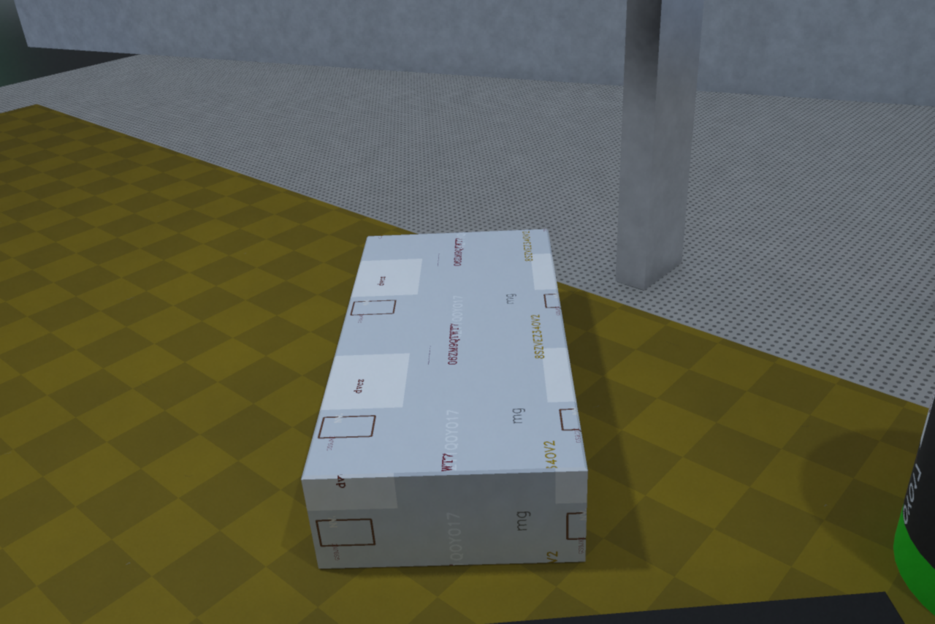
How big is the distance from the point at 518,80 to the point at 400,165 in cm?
114.1

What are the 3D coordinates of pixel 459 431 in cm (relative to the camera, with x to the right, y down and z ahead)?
(-0.3, 3.8, 26.8)

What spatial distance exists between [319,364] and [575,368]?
0.372 feet

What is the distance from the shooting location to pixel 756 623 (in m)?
0.222

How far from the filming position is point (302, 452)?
0.325 meters

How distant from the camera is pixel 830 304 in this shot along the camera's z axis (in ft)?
6.594

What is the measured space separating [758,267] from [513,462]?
2.079 metres

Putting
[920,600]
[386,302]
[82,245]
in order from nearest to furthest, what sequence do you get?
[920,600] → [386,302] → [82,245]

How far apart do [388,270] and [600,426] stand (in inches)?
4.45

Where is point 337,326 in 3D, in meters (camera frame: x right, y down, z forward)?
(-0.062, 0.007, 0.405)

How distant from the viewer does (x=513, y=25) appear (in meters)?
3.782

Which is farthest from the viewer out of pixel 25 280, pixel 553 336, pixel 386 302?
pixel 25 280

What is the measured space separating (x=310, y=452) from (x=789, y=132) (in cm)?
314.0

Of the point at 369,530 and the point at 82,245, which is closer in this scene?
the point at 369,530

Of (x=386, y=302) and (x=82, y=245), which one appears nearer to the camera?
(x=386, y=302)

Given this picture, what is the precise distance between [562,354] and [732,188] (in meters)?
2.507

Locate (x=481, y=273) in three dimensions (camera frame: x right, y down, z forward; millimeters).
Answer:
(6, -16, 361)

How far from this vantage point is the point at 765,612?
0.738 ft

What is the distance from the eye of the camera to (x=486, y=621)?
0.252 metres

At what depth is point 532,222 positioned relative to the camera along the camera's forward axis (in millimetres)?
2505

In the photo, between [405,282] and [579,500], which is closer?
[579,500]

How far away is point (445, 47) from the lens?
13.021 feet

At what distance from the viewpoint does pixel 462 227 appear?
2.499 meters
